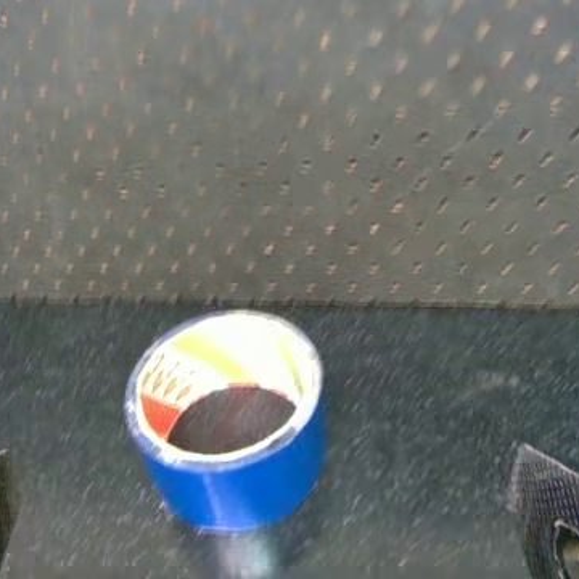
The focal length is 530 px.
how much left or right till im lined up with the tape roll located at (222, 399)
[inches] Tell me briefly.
Measured left/right from the fingertips, the tape roll located at (222, 399) sits 1.0in to the left.
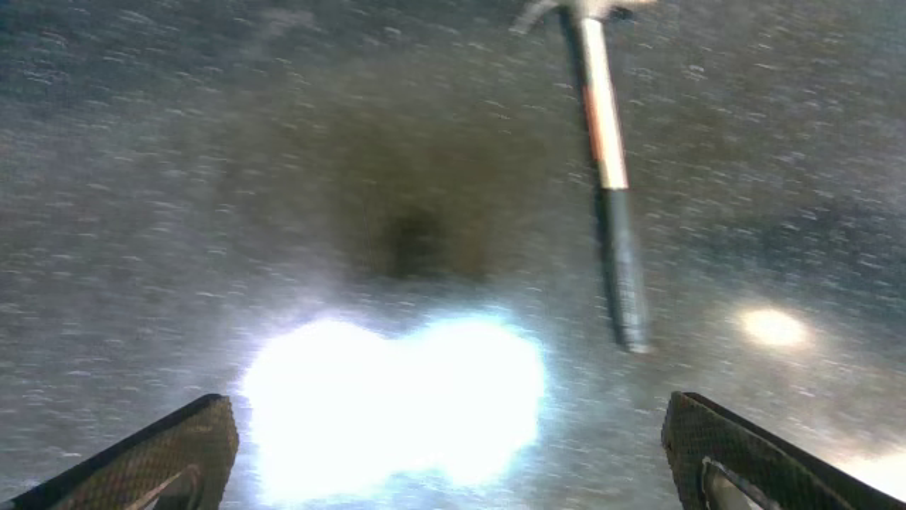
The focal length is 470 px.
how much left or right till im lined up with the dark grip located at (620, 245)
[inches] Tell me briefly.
Measured left/right from the fingertips, the dark grip located at (620, 245) sits 3.1in to the right.
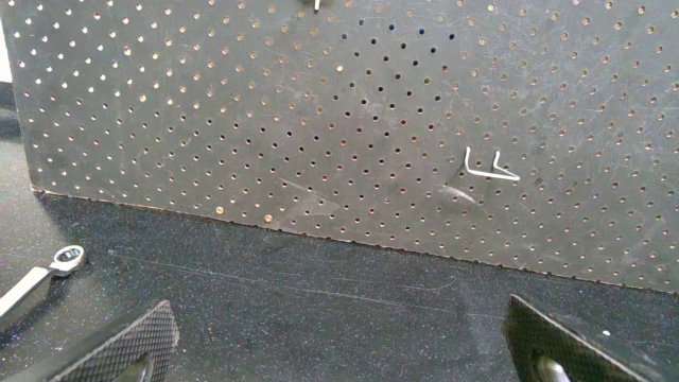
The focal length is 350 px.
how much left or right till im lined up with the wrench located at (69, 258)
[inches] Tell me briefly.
Measured left/right from the fingertips, the wrench located at (69, 258) sits 9.5in to the left.
